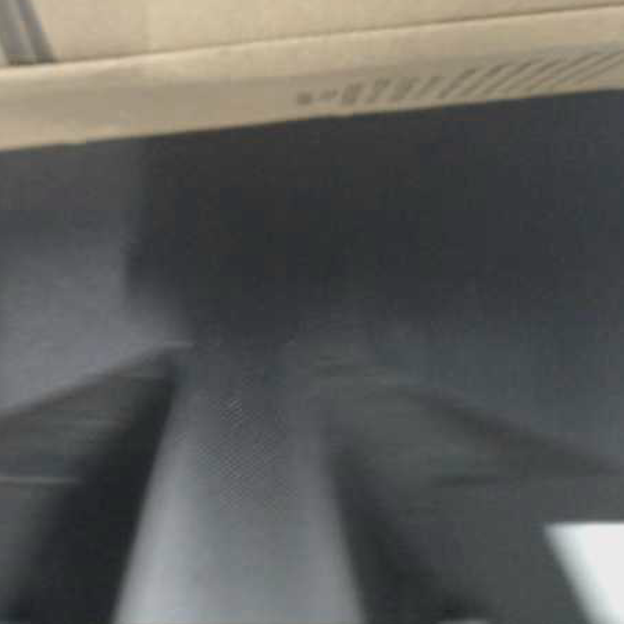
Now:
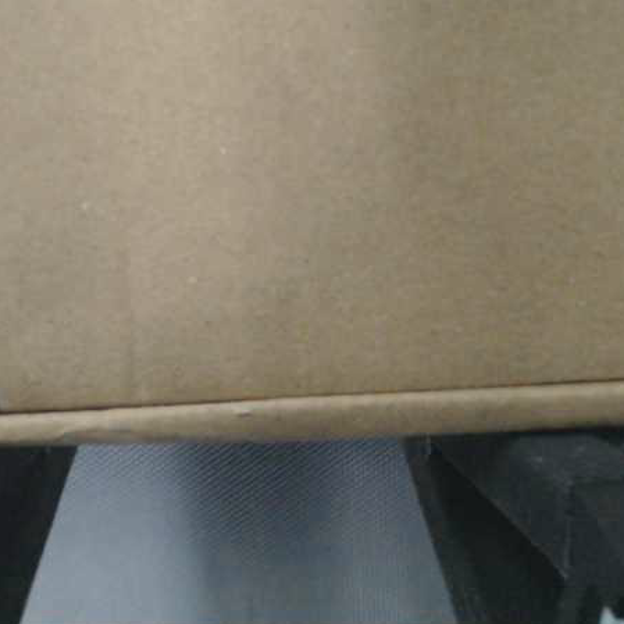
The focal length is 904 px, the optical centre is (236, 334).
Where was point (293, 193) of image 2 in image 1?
out of view
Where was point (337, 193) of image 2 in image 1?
out of view
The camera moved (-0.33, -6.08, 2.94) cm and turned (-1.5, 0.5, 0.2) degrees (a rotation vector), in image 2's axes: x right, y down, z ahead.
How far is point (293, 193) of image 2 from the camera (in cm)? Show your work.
In image 1: out of view, so can't triangulate
Depth: about 9.2 cm
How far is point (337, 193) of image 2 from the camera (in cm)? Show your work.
In image 1: out of view, so can't triangulate
Depth: about 9.2 cm
